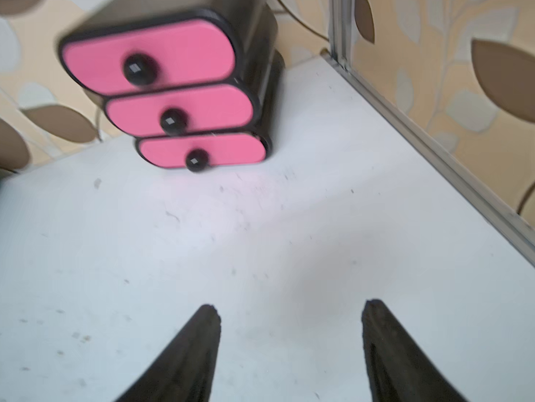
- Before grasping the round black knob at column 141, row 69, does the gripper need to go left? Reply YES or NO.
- YES
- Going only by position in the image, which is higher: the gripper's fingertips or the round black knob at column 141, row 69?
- the round black knob at column 141, row 69
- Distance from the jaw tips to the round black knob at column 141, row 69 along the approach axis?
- about 7.1 inches
